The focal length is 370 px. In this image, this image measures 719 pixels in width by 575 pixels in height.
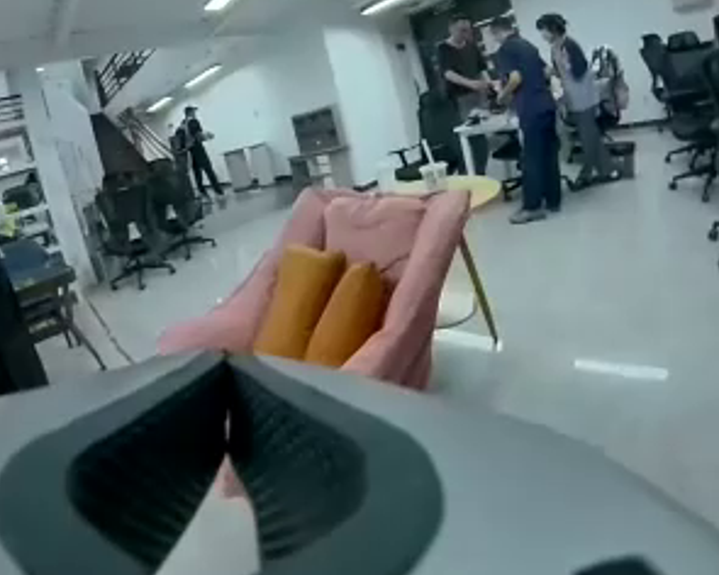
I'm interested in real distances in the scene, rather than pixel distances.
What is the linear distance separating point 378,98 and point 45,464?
17.468 ft

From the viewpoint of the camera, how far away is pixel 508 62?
2.532m

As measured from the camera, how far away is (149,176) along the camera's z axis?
301.4 cm

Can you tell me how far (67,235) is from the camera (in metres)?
2.974

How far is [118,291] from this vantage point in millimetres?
3051

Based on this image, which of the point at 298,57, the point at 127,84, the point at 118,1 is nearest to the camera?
the point at 118,1

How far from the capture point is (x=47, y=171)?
2.668 m

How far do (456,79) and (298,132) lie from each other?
7.158 feet

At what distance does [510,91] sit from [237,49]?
130.86 inches

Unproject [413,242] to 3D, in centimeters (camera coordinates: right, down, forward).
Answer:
(12.4, -10.0, 87.5)

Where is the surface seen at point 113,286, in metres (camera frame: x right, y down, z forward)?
(-2.386, 0.107, 3.156)

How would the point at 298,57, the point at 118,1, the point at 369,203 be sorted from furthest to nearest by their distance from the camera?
the point at 298,57, the point at 118,1, the point at 369,203

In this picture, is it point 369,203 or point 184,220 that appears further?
point 184,220

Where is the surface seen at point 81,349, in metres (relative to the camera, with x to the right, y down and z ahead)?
(-1.793, 0.535, 2.071)

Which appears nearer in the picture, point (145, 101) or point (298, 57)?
point (145, 101)

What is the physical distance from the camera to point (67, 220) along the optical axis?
2.937 meters

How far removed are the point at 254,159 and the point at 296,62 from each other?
146.0cm

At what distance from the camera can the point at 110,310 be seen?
104.87 inches

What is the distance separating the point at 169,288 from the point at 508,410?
271.0 cm

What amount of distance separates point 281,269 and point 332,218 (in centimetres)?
21.6

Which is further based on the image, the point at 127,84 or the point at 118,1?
the point at 127,84

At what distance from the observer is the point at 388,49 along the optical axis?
4.635 m

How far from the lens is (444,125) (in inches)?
129.40
